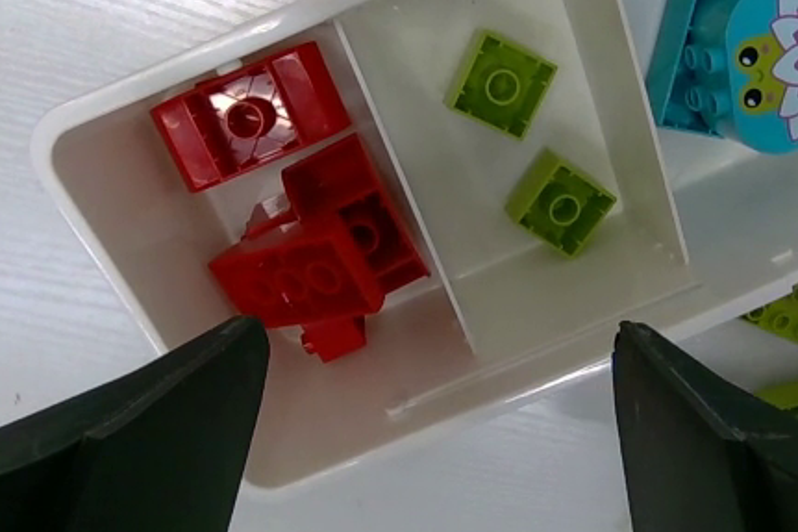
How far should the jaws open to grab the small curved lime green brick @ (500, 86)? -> 34 millimetres, roughly.
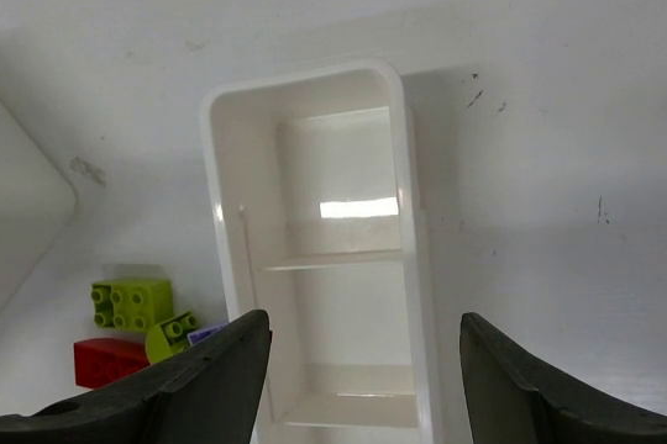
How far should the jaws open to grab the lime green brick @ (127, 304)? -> 34 millimetres, roughly.
